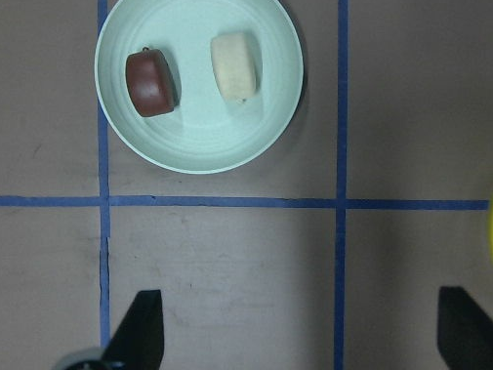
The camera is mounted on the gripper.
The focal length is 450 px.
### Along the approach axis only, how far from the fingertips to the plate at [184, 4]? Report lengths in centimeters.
30.6 cm

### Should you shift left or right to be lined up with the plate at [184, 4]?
Left

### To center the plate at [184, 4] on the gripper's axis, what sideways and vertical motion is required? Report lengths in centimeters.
Left by 8.9 cm; up by 15.8 cm

